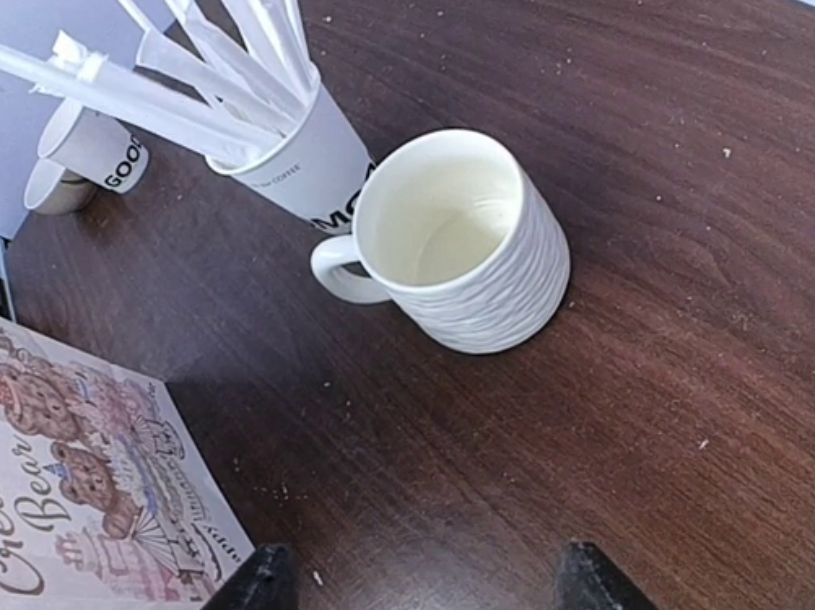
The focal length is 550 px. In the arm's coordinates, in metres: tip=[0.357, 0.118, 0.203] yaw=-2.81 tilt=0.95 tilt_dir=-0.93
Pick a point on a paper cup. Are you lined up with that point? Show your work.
Paper cup: at (313, 174)
Where the gripper would land if lowered straight down: (577, 548)
Offset right in the image: about -0.119 m
Offset up in the image: about 0.213 m
Image right, in the arm's axes = (cos(yaw), sin(yaw)) = (cos(-2.81), sin(-2.81)) = (-0.946, -0.326)
Image up, in the arm's axes = (-sin(yaw), cos(yaw)) = (0.326, -0.946)
Move = offset right * image right + offset up * image up = -0.119 * (-0.946, -0.326) + 0.213 * (0.326, -0.946) = (0.182, -0.163) m
Target = tip + move = (0.357, 0.118) + (0.182, -0.163) = (0.539, -0.045) m
Length of the move = sqrt(0.182^2 + (-0.163)^2) = 0.244 m
Lined up (within 0.02 m)? 0.244 >= 0.02, so no
